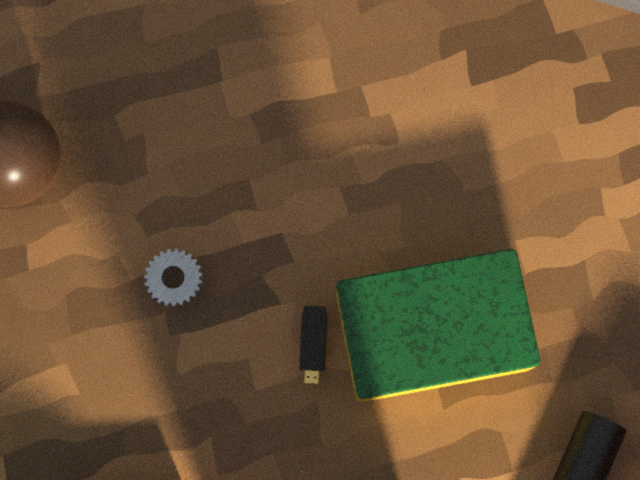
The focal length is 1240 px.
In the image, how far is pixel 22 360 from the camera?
662 mm

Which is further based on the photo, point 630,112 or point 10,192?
point 630,112

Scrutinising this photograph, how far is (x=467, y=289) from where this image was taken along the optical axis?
0.633 meters

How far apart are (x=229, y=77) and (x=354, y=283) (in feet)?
0.470

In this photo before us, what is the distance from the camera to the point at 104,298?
2.191ft

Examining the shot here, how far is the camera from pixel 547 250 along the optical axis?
671mm

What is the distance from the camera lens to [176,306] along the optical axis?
66.2 centimetres

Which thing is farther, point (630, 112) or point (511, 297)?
point (630, 112)

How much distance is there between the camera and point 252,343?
0.663 metres

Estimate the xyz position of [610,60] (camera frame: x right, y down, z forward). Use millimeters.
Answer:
(162, -100, 691)

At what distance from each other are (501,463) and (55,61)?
32.9 centimetres

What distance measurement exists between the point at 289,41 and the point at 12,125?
162 mm

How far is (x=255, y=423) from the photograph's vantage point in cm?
65.5

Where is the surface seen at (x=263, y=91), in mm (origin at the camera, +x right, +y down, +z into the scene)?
(-31, -83, 688)

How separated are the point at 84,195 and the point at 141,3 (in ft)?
0.375

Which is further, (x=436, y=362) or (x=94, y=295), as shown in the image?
(x=94, y=295)

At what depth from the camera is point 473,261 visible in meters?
0.636
